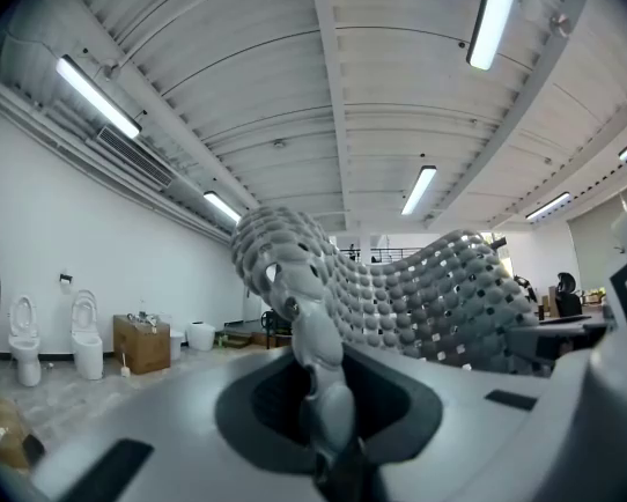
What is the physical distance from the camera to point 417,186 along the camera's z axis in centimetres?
208.9

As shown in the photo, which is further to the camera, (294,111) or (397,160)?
(397,160)

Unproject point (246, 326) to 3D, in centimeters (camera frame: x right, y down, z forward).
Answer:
(-192.0, 213.9, 459.0)

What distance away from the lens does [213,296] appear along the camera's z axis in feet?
12.780

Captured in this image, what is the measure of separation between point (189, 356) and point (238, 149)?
335.6 cm

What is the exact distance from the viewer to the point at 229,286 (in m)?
4.523

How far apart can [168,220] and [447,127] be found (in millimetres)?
4537

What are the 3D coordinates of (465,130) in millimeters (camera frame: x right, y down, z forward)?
(1708, -1432, 1359)

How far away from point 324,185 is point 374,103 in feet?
4.781

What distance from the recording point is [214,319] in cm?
381.5

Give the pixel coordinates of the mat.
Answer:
(310, 351)

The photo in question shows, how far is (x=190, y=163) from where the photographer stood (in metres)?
2.093

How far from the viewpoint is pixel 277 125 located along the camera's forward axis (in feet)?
5.463

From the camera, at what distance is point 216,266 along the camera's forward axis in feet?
13.442

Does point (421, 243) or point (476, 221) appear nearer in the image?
point (476, 221)

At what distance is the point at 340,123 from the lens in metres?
1.491

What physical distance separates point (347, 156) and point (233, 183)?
171.5cm

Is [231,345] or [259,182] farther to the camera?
[231,345]
